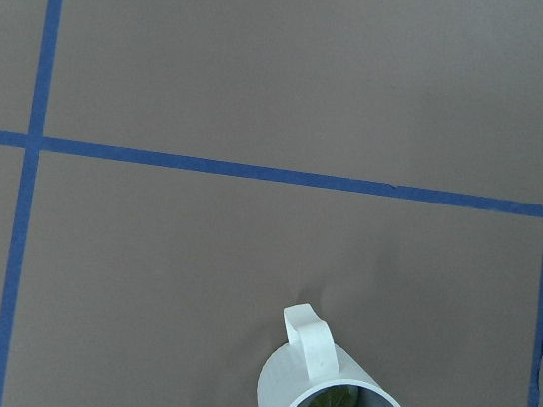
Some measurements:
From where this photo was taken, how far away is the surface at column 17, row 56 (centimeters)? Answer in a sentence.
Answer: The z-distance from the camera to the surface at column 17, row 56 is 32.7 cm.
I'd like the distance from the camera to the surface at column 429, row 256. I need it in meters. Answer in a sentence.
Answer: From the viewpoint of this photo, the surface at column 429, row 256 is 0.361 m away.
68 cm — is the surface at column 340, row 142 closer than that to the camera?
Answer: Yes.
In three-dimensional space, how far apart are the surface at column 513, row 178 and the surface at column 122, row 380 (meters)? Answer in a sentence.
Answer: A straight line from the surface at column 513, row 178 to the surface at column 122, row 380 would be 0.337 m long.
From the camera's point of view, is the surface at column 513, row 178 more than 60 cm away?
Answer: No.
